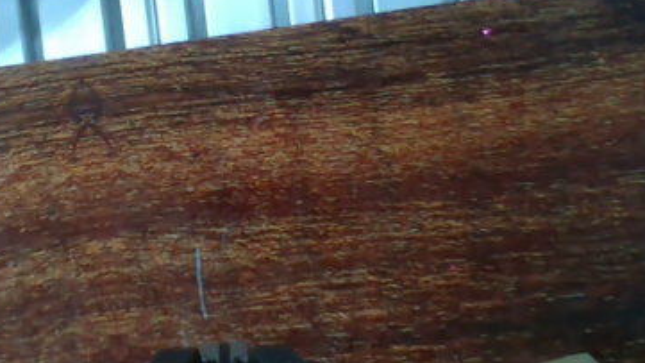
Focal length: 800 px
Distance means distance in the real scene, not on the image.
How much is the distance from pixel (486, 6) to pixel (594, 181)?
They're about 9.5 cm apart.
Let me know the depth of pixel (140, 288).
Around 38.4 cm.
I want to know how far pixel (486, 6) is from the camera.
38.1 cm from the camera.
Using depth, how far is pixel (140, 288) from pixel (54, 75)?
My estimate is 11.0 cm.
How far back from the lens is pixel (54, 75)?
I'd estimate 37.2 cm.
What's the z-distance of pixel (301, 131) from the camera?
Somewhere near 38.2 cm.
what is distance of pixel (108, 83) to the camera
Pixel (108, 83) sits about 37.4 cm away.
